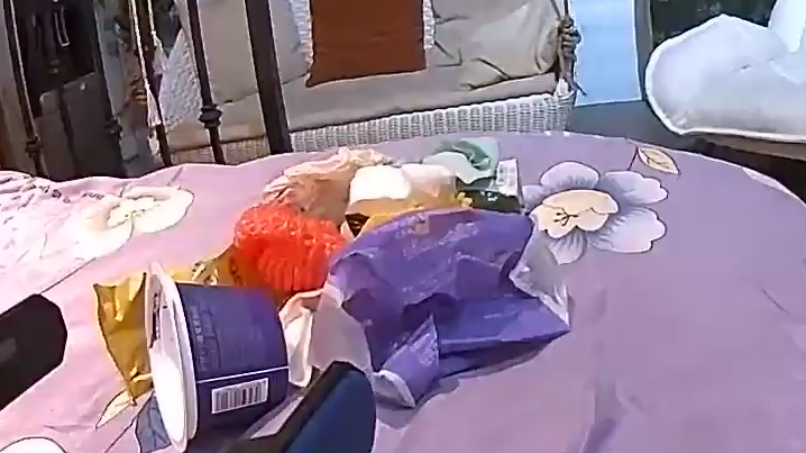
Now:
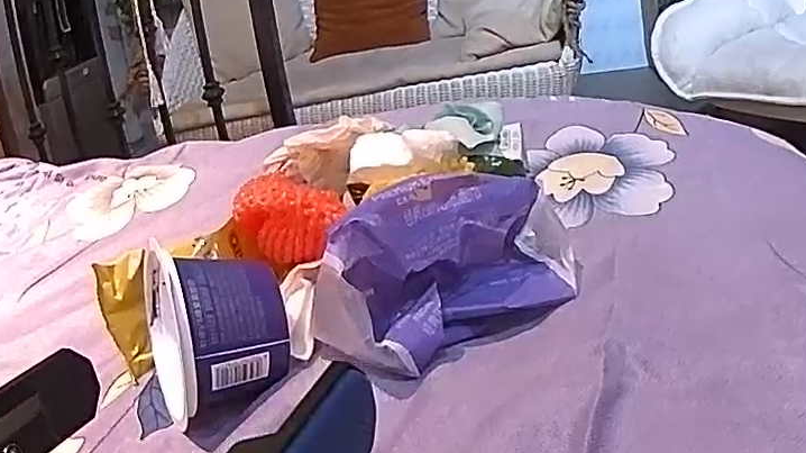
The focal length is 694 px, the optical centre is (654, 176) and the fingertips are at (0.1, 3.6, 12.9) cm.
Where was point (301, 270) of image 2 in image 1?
[300, 298]
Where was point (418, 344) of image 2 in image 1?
[414, 375]
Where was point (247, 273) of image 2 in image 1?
[247, 300]
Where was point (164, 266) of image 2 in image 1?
[166, 291]
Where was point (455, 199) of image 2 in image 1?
[452, 234]
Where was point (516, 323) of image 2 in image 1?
[510, 356]
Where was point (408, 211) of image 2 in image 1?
[406, 245]
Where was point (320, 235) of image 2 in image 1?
[319, 265]
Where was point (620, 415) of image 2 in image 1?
[609, 449]
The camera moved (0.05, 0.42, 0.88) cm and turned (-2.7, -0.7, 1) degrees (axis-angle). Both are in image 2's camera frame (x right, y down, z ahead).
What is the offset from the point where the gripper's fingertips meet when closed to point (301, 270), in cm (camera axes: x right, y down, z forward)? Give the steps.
In image 1: (300, 298)
Lens distortion: too large to triangulate
Estimated depth: about 32.2 cm
Right of the camera: about -18.2 cm
Down from the camera: about 4.8 cm
Offset = (right, down, depth) - fingertips = (-18.2, 4.8, 32.2) - (0.1, 3.6, 12.9) = (-18.3, 1.2, 19.3) cm
Is that point where the fingertips would close? no
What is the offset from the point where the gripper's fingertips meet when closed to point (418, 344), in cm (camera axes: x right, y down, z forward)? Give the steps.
In image 1: (414, 375)
Lens distortion: too large to triangulate
Estimated depth: about 29.7 cm
Right of the camera: about -10.8 cm
Down from the camera: about 7.7 cm
Offset = (right, down, depth) - fingertips = (-10.8, 7.7, 29.7) - (0.1, 3.6, 12.9) = (-10.9, 4.1, 16.8) cm
Is that point where the fingertips would close? no
